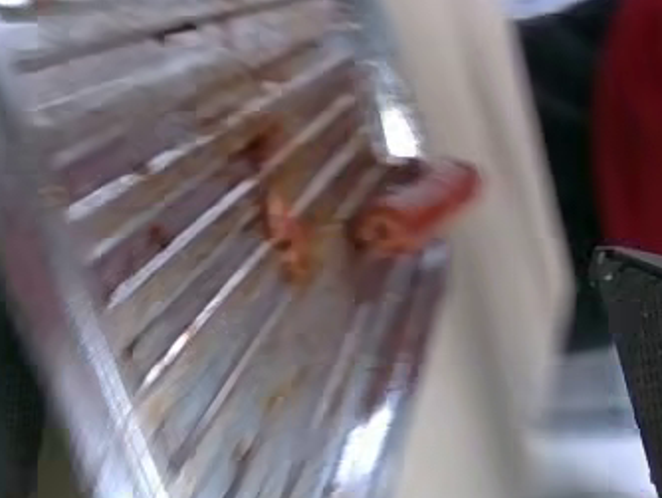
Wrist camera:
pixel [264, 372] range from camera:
15 centimeters
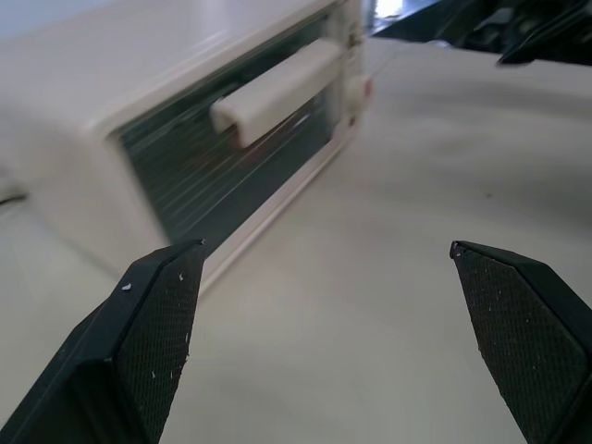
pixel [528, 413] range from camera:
7 centimeters
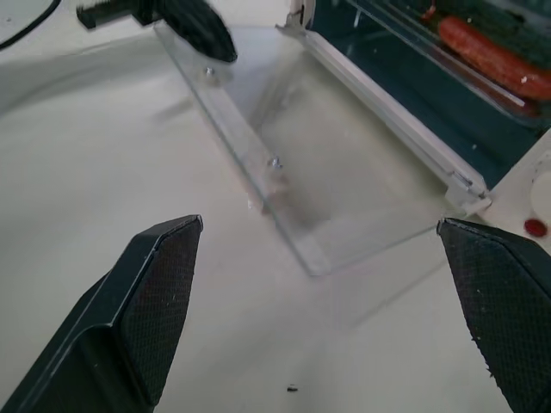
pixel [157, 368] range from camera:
7 centimeters
